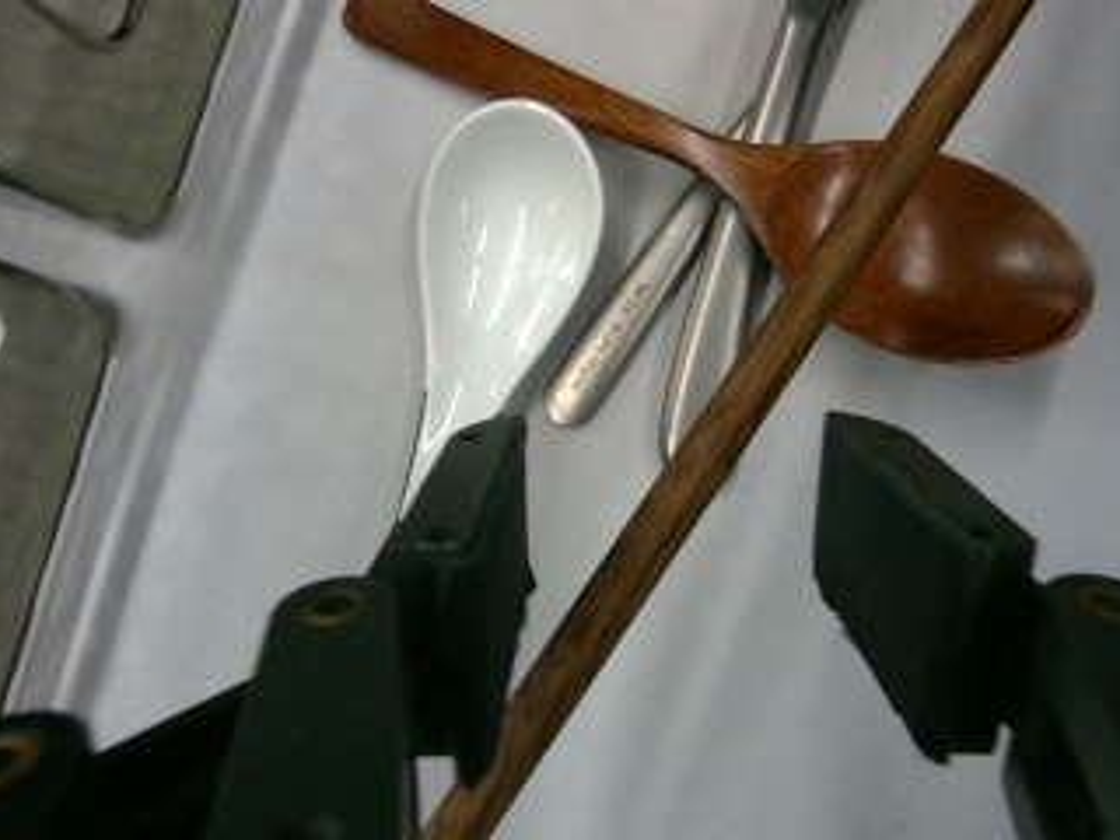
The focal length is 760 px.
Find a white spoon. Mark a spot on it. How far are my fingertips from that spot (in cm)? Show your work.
Where the fingertips would meet: at (676, 471), depth ≈ 11.4 cm
White spoon: at (512, 194), depth ≈ 17.3 cm
Forward = object depth - fingertip depth = 17.3 - 11.4 = 5.9 cm
Right of the fingertips ≈ -3.2 cm
Down from the fingertips ≈ -5.9 cm
Total distance = sqrt(forward^2 + right^2 + down^2) = sqrt(5.9^2 + (-3.2)^2 + (-5.9)^2) = 8.9 cm
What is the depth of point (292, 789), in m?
0.048
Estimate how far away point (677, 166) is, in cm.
18.5
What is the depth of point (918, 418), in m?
0.175
